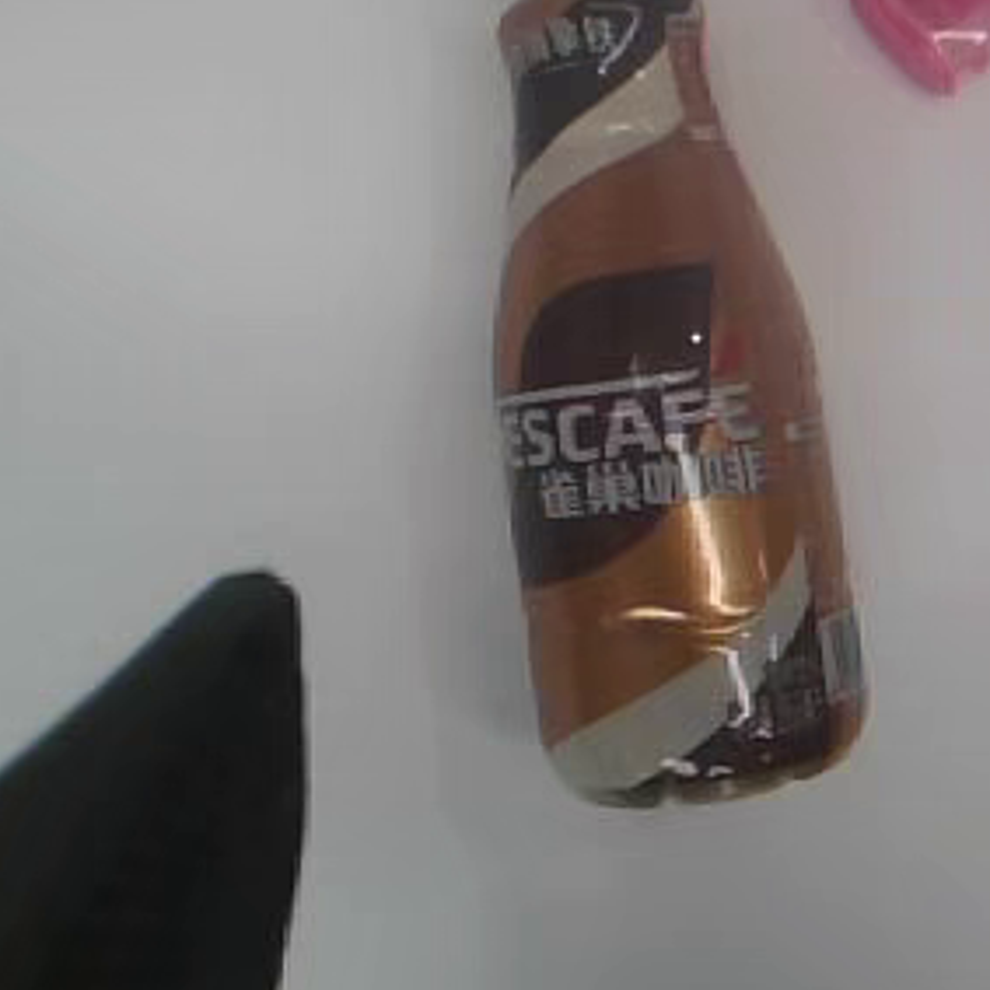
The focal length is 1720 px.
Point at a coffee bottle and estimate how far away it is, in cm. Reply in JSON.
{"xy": [655, 474], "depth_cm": 27.8}
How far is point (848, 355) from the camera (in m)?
0.34
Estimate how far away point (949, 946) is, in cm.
33.5
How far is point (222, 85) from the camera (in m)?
0.33
